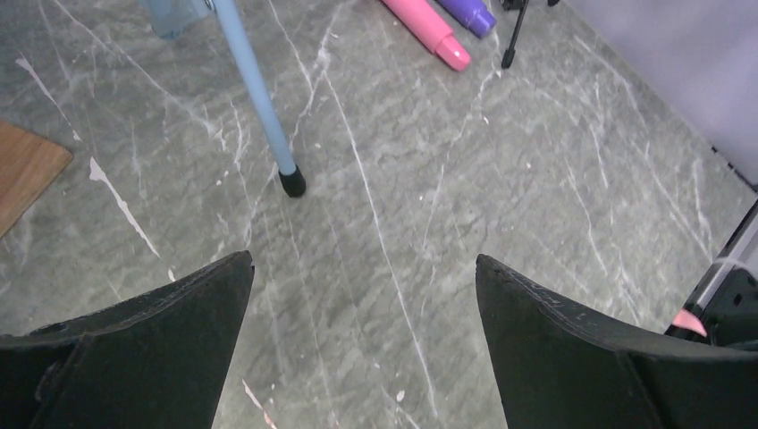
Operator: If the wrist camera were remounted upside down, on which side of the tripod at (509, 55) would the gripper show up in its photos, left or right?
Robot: Right
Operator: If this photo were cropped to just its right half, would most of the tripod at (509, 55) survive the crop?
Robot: Yes
